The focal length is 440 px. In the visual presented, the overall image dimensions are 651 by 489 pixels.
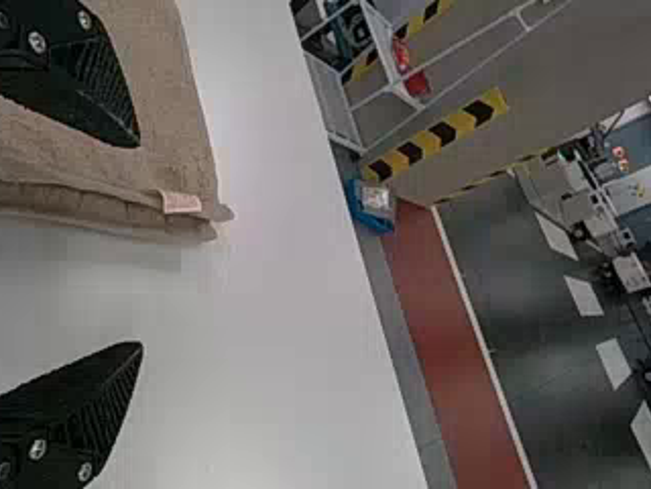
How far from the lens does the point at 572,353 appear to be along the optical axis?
4.675m

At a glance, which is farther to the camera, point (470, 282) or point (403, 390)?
point (470, 282)

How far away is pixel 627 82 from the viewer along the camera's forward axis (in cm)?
212.2

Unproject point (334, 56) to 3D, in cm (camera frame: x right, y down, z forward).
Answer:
(5.4, -115.7, 270.6)

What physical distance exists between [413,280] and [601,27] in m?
1.463

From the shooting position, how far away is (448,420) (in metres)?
2.283

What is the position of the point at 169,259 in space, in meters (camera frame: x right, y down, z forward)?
(-0.104, 0.010, 0.291)

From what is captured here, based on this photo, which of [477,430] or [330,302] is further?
[477,430]

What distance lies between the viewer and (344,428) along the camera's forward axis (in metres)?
0.354

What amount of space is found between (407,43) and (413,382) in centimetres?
174.4

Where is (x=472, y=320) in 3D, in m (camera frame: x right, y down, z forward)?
(0.996, 0.517, 3.027)

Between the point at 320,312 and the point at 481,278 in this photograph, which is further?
the point at 481,278

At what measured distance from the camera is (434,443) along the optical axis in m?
2.070

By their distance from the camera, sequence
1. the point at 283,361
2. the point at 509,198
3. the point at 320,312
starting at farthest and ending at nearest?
1. the point at 509,198
2. the point at 320,312
3. the point at 283,361

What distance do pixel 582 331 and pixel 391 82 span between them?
4.944m

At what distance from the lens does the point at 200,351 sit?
0.924ft

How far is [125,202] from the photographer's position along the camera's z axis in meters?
0.267

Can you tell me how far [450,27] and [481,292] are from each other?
1.922 metres

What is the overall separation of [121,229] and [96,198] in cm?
2.3

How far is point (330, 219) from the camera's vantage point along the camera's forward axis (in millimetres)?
462

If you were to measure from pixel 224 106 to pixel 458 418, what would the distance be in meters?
2.366

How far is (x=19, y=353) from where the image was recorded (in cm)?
20.5

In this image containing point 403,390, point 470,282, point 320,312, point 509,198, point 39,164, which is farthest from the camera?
point 509,198
